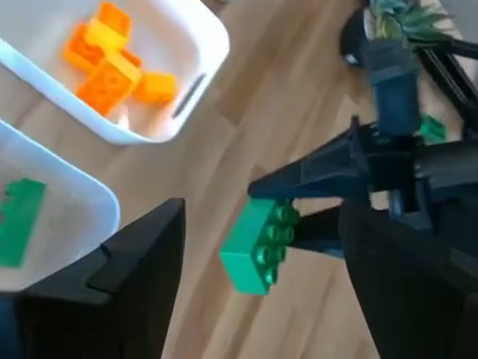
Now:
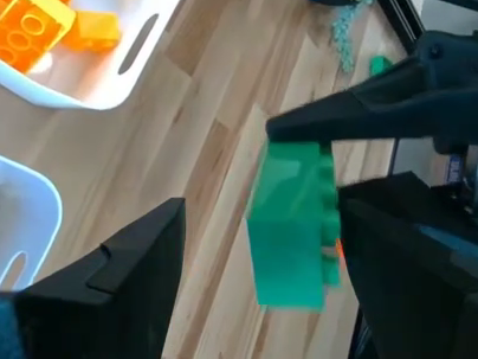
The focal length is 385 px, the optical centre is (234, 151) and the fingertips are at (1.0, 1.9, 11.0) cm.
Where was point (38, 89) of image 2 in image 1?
[111, 126]
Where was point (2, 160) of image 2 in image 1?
[82, 171]
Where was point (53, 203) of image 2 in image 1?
[114, 209]
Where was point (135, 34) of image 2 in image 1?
[186, 89]
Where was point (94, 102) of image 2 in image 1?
[152, 137]
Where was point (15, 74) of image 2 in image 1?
[96, 115]
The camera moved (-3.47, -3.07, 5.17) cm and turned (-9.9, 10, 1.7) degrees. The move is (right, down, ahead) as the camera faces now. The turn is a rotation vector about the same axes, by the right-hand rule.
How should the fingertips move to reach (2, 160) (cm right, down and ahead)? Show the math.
Same point in image 1: (82, 171)
Lens distortion: small
Corrected for the turn = (82, 171) rotated by (9.9, -10, -1.7) degrees = (-4, 109)
Shift in y = 109 - 160 = -51 px
Pixels from centre = 109 - 151 = -42 px
Depth = (focal length * move down - pixels from centre * move ahead) / shift = (385 * (-3.07) - (-42) * 5.17) / (-51) = (-1181.95 - (-217.14)) / (-51) = -964.81 / (-51) = 18.9 cm
Right of the camera = (x - centre x) * depth / focal length = (2 - 234) * 18.9 / 385 = -11.4 cm
Down from the camera = (y - centre y) * depth / focal length = (160 - 151) * 18.9 / 385 = 0.4 cm
Offset = (right, down, depth) - fingertips = (-11.4, 0.4, 18.9) - (1.0, 1.9, 11.0) = (-12.4, -1.5, 7.9) cm
Would the fingertips close on that exact spot? no
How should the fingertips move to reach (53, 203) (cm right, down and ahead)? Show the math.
Same point in image 1: (114, 209)
Lens distortion: small
Corrected for the turn = (114, 209) rotated by (9.9, -10, -1.7) degrees = (38, 148)
Shift in y = 148 - 203 = -55 px
Pixels from centre = 148 - 151 = -3 px
Depth = (focal length * move down - pixels from centre * move ahead) / shift = (385 * (-3.07) - (-3) * 5.17) / (-55) = (-1181.95 - (-15.51)) / (-55) = -1166.44 / (-55) = 21.2 cm
Right of the camera = (x - centre x) * depth / focal length = (53 - 234) * 21.2 / 385 = -10.0 cm
Down from the camera = (y - centre y) * depth / focal length = (203 - 151) * 21.2 / 385 = 2.9 cm
Offset = (right, down, depth) - fingertips = (-10.0, 2.9, 21.2) - (1.0, 1.9, 11.0) = (-11.0, 1.0, 10.2) cm
Would the fingertips close on that exact spot? no
